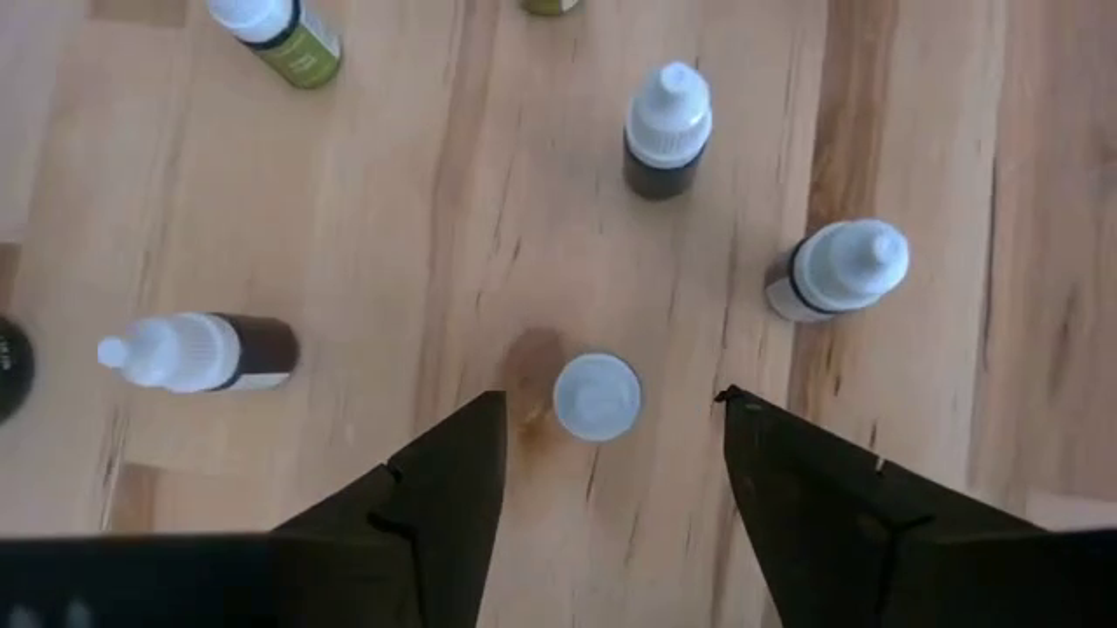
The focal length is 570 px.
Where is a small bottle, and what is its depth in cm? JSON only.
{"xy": [192, 351], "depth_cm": 11.8}
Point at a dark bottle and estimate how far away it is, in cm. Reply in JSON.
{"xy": [669, 124], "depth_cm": 10.9}
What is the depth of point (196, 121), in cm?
16.2
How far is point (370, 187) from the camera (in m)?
0.155
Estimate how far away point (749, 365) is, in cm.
14.3
